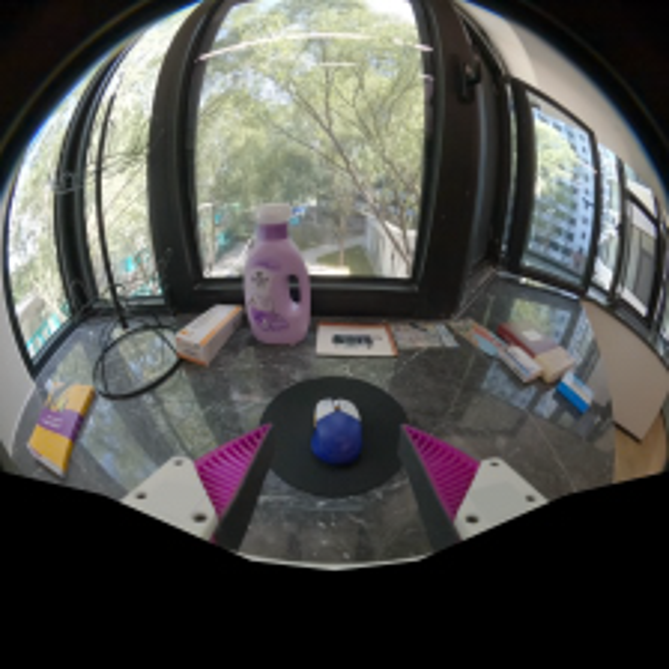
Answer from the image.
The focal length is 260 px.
Q: Cropping away the upper part of the picture bit by bit, which of the mouse or the pink bottle located at <276, 318> is the last to remain?
A: the mouse
Q: Someone says the mouse is nearer to the camera than the pink bottle located at <276, 318>. Are they right?
A: yes
Q: If a portrait-mode effect kept the foreground crisp and blurred the background, which of the mouse or the pink bottle located at <276, 318> would end up blurrier?
A: the pink bottle
